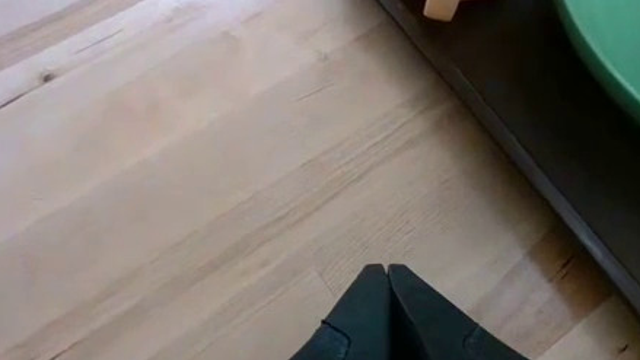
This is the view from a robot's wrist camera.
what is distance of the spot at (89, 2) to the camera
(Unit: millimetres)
From where the picture was taken, the spot at (89, 2) is about 273 mm away.
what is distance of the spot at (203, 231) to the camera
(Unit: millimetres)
From where the picture was taken, the spot at (203, 231) is about 219 mm away.
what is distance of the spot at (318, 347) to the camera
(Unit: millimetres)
From where the picture was taken, the spot at (318, 347) is about 65 mm away.
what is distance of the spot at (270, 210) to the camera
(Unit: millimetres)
From where the picture was taken, the spot at (270, 210) is about 222 mm away.
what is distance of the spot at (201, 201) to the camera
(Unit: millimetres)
From where the picture was taken, the spot at (201, 201) is about 224 mm away.
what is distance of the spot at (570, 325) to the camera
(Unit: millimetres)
From where the picture was taken, the spot at (570, 325) is about 197 mm away.
